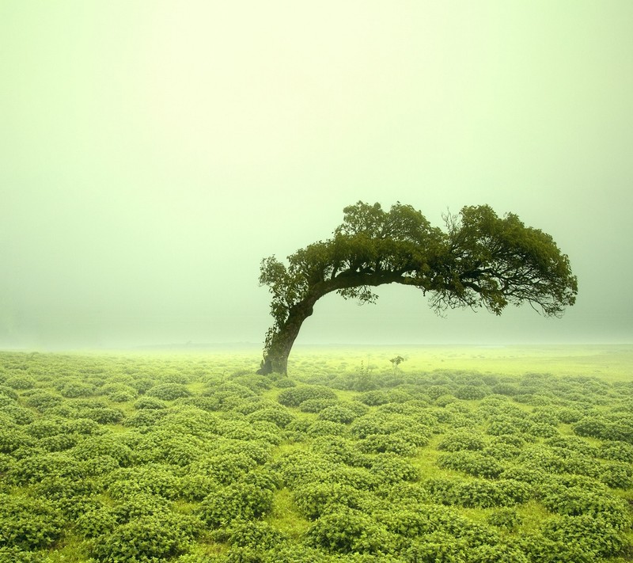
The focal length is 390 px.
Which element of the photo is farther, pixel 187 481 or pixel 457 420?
pixel 457 420

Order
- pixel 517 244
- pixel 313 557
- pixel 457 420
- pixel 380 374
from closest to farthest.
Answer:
pixel 313 557 < pixel 457 420 < pixel 517 244 < pixel 380 374

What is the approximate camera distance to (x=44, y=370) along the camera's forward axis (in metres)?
32.5

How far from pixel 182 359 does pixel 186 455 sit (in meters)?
57.5

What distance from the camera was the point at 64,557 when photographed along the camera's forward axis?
370 inches

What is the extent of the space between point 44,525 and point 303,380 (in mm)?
28490

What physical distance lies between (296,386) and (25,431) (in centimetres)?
1718

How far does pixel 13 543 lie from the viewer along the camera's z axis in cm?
938

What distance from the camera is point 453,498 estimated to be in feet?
41.7

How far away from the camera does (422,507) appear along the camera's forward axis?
38.7 ft

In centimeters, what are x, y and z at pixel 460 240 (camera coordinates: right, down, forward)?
(1161, -331, 3170)

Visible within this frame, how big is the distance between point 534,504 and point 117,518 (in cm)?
1242

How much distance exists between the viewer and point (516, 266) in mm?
31297

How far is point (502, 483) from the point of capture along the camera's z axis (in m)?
13.5

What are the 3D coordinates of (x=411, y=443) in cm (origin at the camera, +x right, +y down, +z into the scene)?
(440, 744, 1817)

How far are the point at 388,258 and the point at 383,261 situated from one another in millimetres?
822

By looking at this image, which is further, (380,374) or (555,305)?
(380,374)

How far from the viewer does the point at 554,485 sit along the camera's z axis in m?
13.1

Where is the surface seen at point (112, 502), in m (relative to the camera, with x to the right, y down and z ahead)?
(-6.10, 6.61, 11.80)

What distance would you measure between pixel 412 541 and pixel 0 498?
11.3m

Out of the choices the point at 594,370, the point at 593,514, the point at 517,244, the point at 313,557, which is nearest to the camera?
the point at 313,557

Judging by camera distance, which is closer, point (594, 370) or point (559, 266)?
point (559, 266)

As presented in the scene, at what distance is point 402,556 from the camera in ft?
30.7
